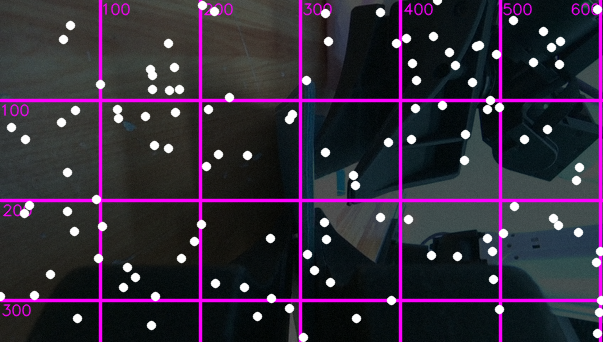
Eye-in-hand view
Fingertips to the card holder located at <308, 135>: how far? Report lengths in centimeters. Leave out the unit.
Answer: 6.4
